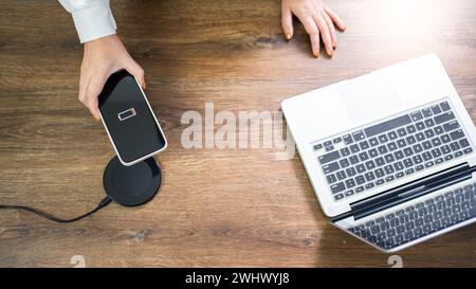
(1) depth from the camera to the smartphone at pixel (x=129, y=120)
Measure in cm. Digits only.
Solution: 105.7
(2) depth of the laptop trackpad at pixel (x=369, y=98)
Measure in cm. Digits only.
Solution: 111.1
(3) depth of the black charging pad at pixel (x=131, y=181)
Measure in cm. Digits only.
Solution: 110.3
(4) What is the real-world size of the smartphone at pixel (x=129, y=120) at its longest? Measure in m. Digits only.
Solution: 0.141
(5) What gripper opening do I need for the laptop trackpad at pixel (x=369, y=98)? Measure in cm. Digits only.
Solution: 9.7
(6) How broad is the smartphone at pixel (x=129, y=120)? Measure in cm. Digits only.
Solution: 7.7
